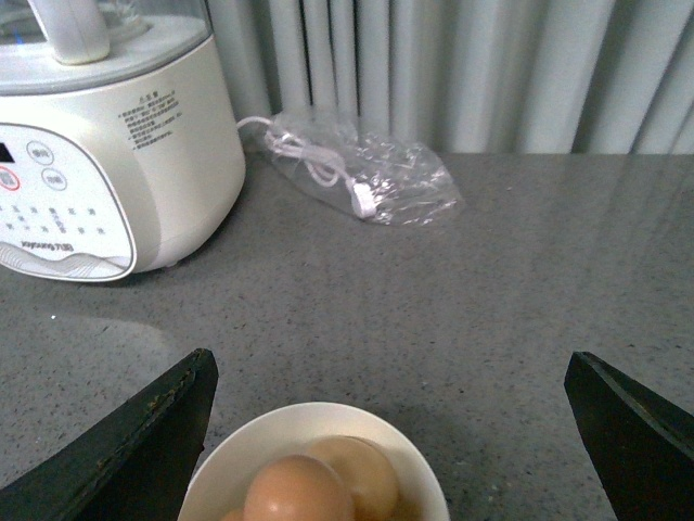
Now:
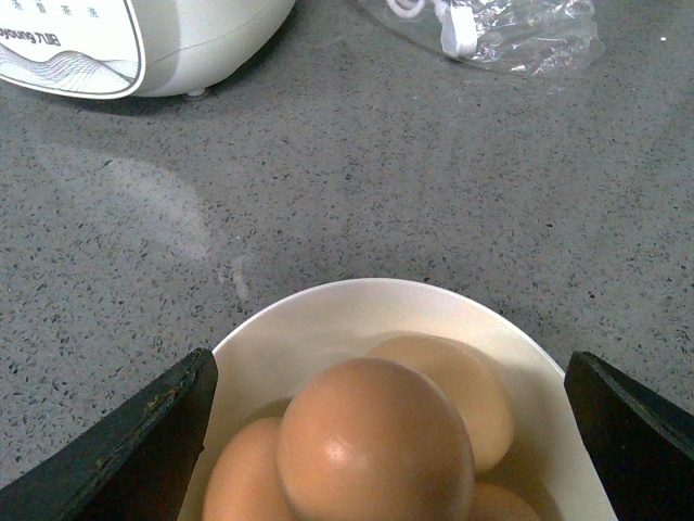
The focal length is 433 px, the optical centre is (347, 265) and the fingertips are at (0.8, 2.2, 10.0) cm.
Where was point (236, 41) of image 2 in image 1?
[201, 228]
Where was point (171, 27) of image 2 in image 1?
[155, 231]
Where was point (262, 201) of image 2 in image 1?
[227, 347]
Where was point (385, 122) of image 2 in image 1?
[314, 274]
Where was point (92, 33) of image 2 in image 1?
[98, 241]
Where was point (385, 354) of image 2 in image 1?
[313, 451]
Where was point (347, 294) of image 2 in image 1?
[287, 418]
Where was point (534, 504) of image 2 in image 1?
out of view
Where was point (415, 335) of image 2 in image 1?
[334, 438]
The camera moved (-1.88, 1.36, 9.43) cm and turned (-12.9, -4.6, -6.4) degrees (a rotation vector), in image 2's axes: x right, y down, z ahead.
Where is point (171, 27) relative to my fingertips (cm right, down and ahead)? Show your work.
Match in image 1: (155, 231)
Lens distortion: small
Corrected for the turn = (155, 231) rotated by (12.9, 4.6, 6.4) degrees = (198, 112)
Shift in y = 112 - 27 = 85 px
Pixels from centre = 112 - 265 = -153 px
Depth = (focal length · move down - pixels from centre · move ahead) / shift = (433 · 1.36 - (-153) · 9.43) / 85 = (588.88 - (-1442.79)) / 85 = 2031.67 / 85 = 23.9 cm
Right of the camera ≈ -9.8 cm
Down from the camera ≈ -13.3 cm
Offset = (right, down, depth) - fingertips = (-9.8, -13.3, 23.9) - (0.8, 2.2, 10.0) = (-10.6, -15.5, 13.9) cm
Between the fingers? no
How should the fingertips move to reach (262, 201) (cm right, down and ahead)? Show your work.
Match in image 1: (227, 347)
Lens distortion: small
Corrected for the turn = (227, 347) rotated by (12.9, 4.6, 6.4) degrees = (262, 237)
Shift in y = 237 - 201 = 36 px
Pixels from centre = 237 - 265 = -28 px
Depth = (focal length · move down - pixels from centre · move ahead) / shift = (433 · 1.36 - (-28) · 9.43) / 36 = (588.88 - (-264.04)) / 36 = 852.92 / 36 = 23.7 cm
Right of the camera = (x - centre x) · depth / focal length = (262 - 347) · 23.7 / 433 = -4.7 cm
Down from the camera = (y - centre y) · depth / focal length = (201 - 265) · 23.7 / 433 = -3.5 cm
Offset = (right, down, depth) - fingertips = (-4.7, -3.5, 23.7) - (0.8, 2.2, 10.0) = (-5.5, -5.7, 13.7) cm
Between the fingers? no
